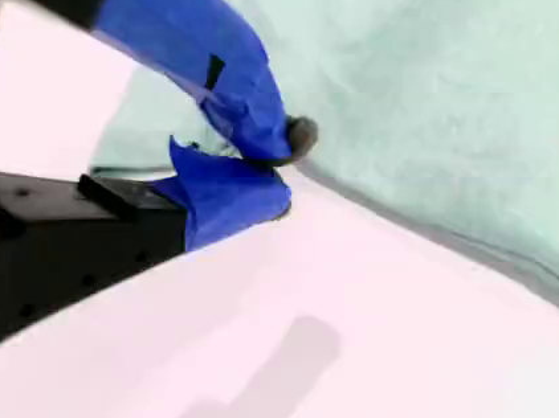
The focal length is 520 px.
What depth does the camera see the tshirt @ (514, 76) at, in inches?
5.9

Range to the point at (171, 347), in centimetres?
15.2

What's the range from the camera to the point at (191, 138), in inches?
7.6

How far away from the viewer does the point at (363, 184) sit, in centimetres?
15.3

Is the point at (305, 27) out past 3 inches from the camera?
yes

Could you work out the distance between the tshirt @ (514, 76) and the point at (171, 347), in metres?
0.128

